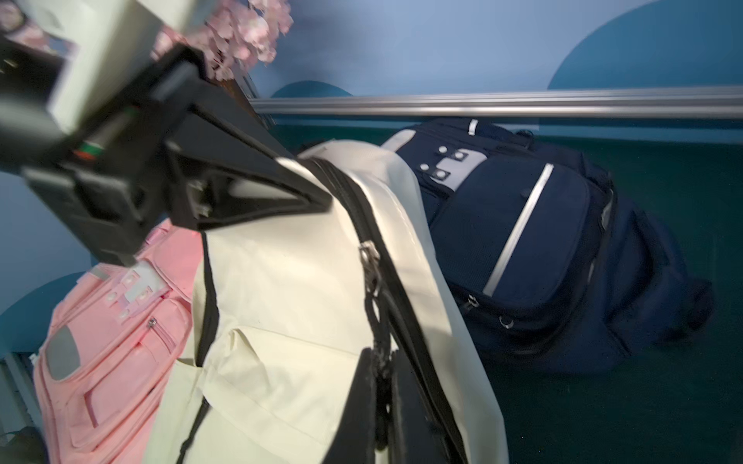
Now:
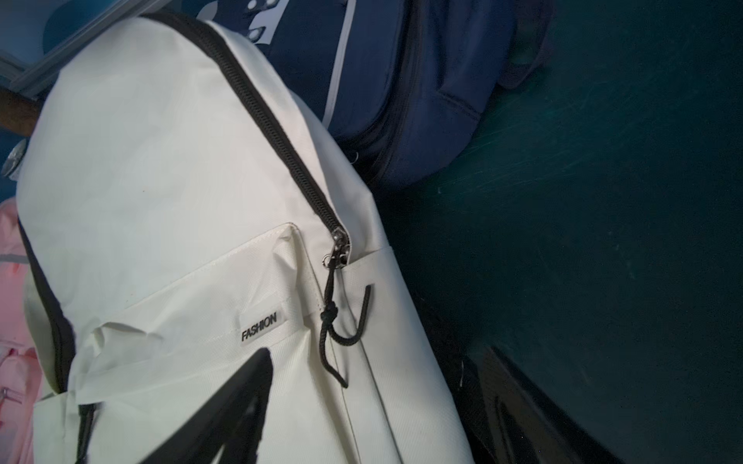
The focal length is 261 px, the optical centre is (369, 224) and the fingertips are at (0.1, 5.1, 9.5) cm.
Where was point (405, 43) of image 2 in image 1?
[576, 262]
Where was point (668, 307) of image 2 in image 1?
out of view
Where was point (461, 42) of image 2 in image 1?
[630, 295]
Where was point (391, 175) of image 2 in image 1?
[543, 357]
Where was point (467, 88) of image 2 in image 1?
[630, 335]
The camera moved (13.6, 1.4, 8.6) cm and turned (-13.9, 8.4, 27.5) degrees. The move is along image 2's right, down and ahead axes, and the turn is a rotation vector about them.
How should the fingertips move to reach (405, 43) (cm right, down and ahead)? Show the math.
Same point in image 1: (576, 262)
Lens distortion: small
Corrected for the turn = (576, 262) rotated by (13.9, -8.4, -27.5) degrees = (507, 115)
Disparity in x = 507 − 405 = 102 px
Pixels from centre = 507 − 369 = 138 px
Depth = (focal length × move right − pixels from centre × move ahead) / disparity = (261 × 13.6 − 138 × 8.6) / 102 = (3549.6 − 1186.8) / 102 = 2362.8 / 102 = 23.2 cm
Right of the camera ≈ 3.1 cm
Down from the camera ≈ -15.1 cm
Offset = (right, down, depth) − fingertips = (3.1, -15.1, 23.2) − (0.1, 5.1, 9.5) = (3.0, -20.2, 13.7) cm
Would closing now pinch that exact spot? no
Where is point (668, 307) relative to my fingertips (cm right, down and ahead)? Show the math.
Same point in image 1: out of view, so can't triangulate
Depth by eye ≈ 15.4 cm
Right of the camera ≈ 17.7 cm
Down from the camera ≈ 4.7 cm
Offset = (right, down, depth) − fingertips = (17.7, 4.7, 15.4) − (0.1, 5.1, 9.5) = (17.6, -0.4, 5.9) cm
Would closing now pinch that exact spot? no
